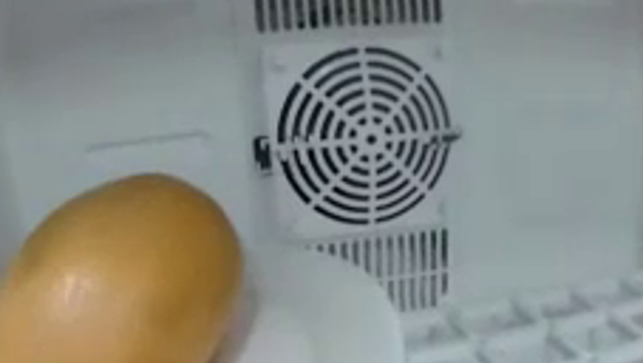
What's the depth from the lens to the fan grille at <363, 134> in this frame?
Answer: Depth: 7.4 inches.
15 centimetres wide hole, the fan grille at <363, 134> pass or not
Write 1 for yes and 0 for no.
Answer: 1
